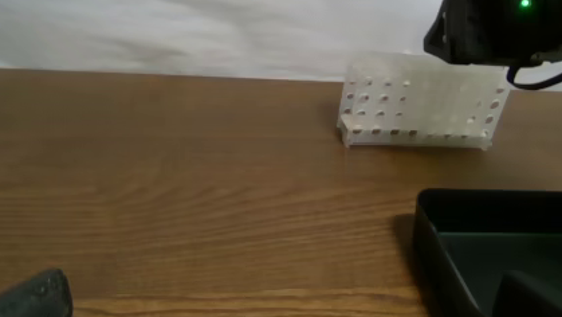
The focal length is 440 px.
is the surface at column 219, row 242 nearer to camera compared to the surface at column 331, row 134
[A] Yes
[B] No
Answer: A
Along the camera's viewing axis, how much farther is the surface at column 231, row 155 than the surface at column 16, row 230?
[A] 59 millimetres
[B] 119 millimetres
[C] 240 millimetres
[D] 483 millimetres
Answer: B
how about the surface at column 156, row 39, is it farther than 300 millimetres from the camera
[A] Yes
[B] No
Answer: A
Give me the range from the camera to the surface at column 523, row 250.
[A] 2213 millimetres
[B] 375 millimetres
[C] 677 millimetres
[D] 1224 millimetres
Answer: B
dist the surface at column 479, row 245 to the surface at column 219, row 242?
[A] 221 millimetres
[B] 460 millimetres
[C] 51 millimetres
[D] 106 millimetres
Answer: A
